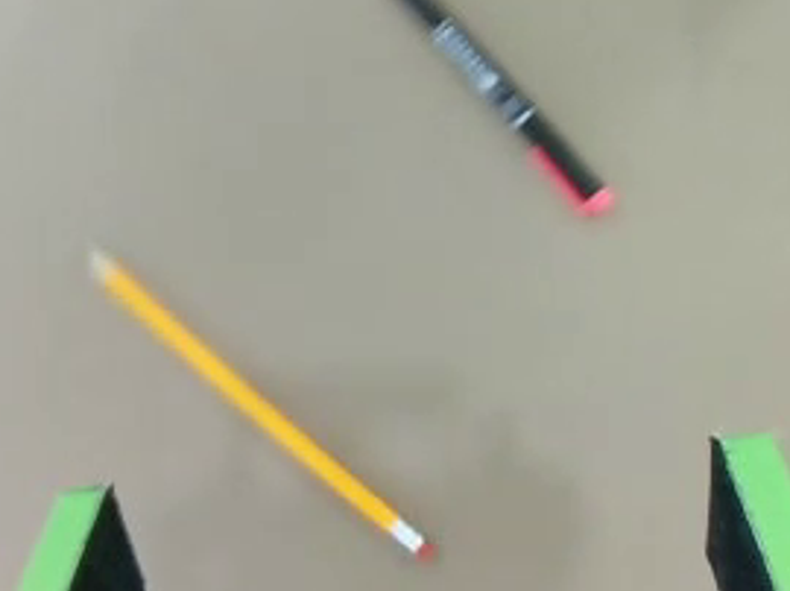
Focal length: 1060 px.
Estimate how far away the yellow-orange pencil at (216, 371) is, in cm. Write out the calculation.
Actual span ~ 18.1 cm
Edges: (92, 261), (427, 558)
Span in pixels = sqrt((427 - 92)**2 + (558 - 261)**2) = 448 px
Depth = focal length * actual span / span in pixels = 1060 * 18.1 / 448 = 42.8 cm
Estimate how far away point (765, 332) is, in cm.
41.6
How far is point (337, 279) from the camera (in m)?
0.43
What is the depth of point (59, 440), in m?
0.41
